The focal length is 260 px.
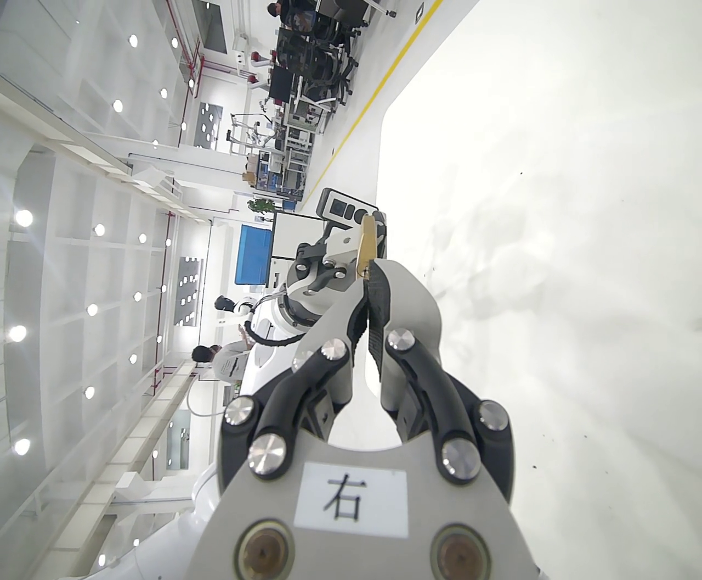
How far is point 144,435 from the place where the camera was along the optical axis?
458.7cm

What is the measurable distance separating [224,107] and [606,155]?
25.263 ft

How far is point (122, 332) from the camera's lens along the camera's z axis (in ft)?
15.985

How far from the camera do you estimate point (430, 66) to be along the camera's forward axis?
397mm

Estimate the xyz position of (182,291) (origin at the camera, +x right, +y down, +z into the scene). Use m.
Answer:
(-4.002, 0.413, 6.089)

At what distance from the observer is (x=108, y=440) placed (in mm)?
4261

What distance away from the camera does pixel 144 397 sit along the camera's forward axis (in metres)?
5.378

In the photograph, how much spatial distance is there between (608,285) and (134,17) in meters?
6.542

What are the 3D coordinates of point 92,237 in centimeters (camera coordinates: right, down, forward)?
(-412.1, -57.3, 388.7)

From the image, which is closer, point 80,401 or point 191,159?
point 80,401

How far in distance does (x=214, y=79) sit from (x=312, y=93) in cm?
355.6

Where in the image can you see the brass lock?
(368, 239)

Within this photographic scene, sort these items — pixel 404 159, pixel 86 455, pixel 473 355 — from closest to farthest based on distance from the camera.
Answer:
pixel 473 355
pixel 404 159
pixel 86 455

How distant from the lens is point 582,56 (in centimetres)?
18.6

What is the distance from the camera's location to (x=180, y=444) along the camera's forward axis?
5.387 metres

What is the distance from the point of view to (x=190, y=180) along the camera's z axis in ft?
16.209

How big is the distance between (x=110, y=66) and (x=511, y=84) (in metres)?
5.779

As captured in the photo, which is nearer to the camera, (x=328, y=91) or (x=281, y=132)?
(x=328, y=91)
